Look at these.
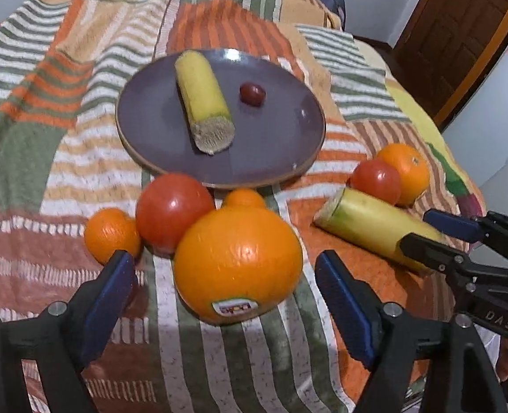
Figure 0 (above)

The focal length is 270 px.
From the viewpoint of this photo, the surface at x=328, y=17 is 19.6 in away.
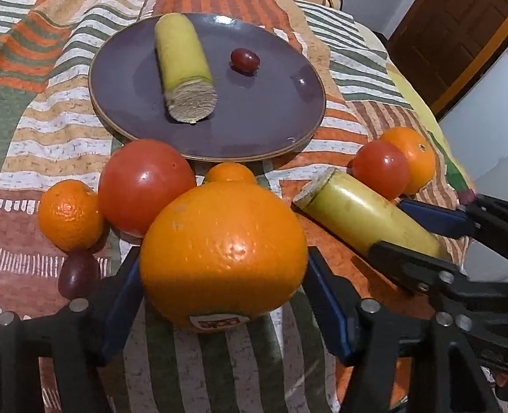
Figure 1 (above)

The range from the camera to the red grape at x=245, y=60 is 8.2 in.
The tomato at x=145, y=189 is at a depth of 4.3 in.
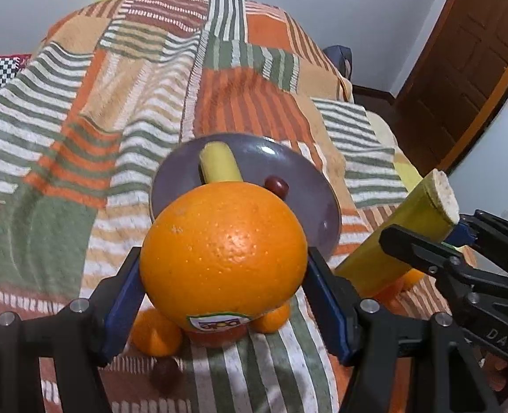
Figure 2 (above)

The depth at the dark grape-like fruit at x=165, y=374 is 6.2 in.
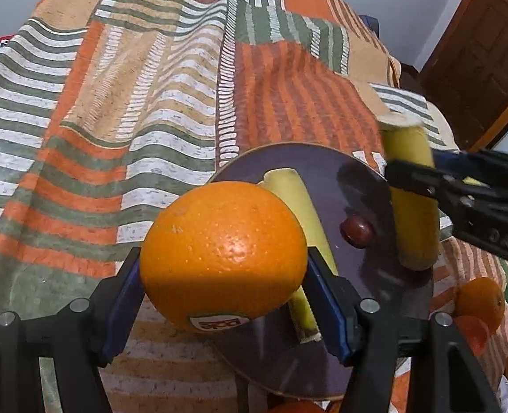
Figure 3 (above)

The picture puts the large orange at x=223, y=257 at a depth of 3.1 in.
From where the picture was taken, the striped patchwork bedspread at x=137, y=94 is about 9.1 in away.
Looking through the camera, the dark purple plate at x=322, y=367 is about 5.7 in away.
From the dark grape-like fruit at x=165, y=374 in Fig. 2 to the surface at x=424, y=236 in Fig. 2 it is 7.3 in.
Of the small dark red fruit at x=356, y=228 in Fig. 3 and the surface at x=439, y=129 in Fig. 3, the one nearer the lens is the small dark red fruit at x=356, y=228 in Fig. 3.
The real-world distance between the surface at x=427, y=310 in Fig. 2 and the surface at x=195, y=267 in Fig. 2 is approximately 11.8 in.
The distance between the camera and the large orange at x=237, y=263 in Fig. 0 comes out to 4.5 in.
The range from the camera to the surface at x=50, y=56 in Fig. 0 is 8.2 in.
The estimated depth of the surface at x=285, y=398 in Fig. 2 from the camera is 6.3 in.
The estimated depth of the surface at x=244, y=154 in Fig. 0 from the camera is 8.8 in.
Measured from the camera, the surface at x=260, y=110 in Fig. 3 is 9.7 in away.
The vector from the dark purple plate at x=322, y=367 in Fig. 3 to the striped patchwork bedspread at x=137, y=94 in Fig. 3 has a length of 10.9 in.
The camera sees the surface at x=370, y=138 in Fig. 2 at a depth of 17.2 in.
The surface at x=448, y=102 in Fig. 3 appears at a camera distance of 60.5 in.
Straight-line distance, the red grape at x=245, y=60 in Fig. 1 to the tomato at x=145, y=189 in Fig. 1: 6.2 in.
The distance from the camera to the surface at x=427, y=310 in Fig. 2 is 9.9 in.
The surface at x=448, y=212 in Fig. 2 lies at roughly 5.0 in from the camera.
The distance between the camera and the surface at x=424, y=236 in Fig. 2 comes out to 5.1 in.
